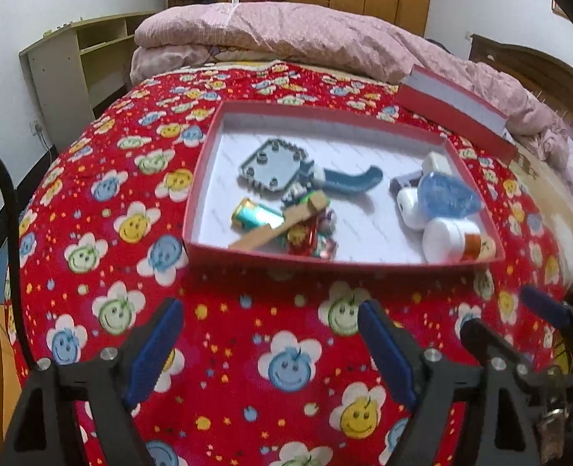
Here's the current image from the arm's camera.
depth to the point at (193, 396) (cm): 12.7
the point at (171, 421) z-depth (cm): 11.4
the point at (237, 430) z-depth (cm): 11.9
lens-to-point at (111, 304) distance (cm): 14.8
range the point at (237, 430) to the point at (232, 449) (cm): 1.4
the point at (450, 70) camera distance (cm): 60.2
